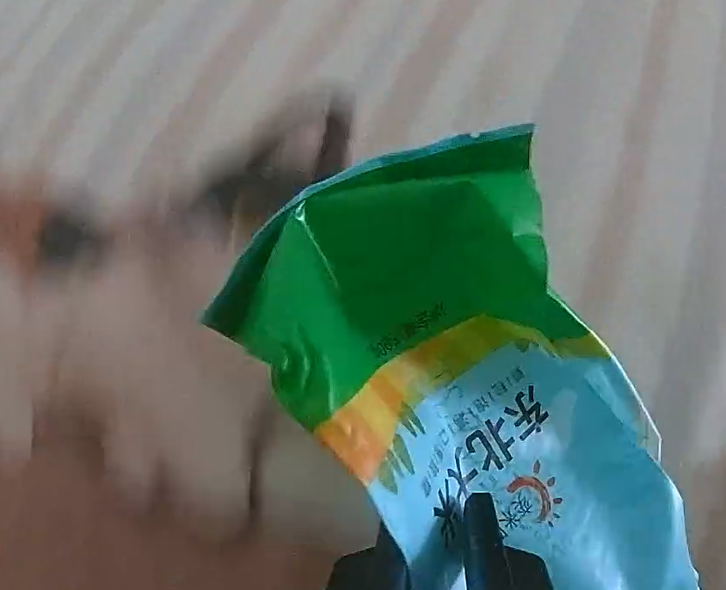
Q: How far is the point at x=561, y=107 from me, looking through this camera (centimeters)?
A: 22.7 centimeters
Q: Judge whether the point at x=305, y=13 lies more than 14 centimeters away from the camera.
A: yes
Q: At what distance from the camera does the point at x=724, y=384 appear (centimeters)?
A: 18.7 centimeters
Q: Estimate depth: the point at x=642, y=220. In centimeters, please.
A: 21.0 centimeters
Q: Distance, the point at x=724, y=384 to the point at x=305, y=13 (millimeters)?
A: 273 millimeters
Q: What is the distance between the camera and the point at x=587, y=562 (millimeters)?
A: 100 millimeters
